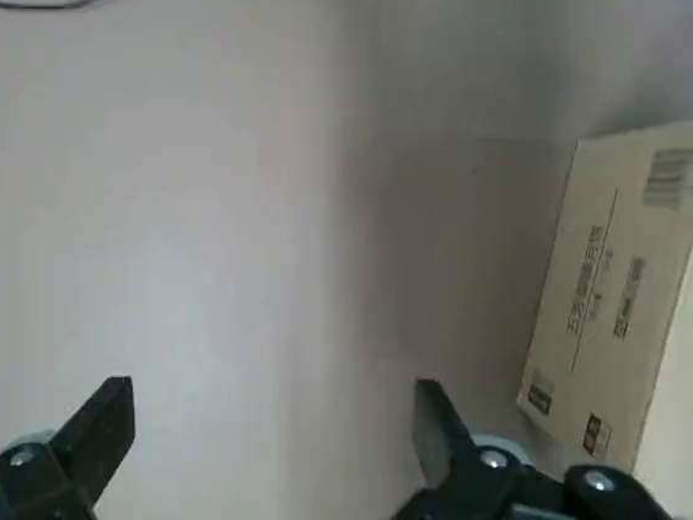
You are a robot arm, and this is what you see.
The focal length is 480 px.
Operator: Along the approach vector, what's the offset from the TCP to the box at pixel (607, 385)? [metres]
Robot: Roughly 0.283 m.
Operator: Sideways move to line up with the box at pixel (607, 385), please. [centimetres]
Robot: Right 29.3 cm.
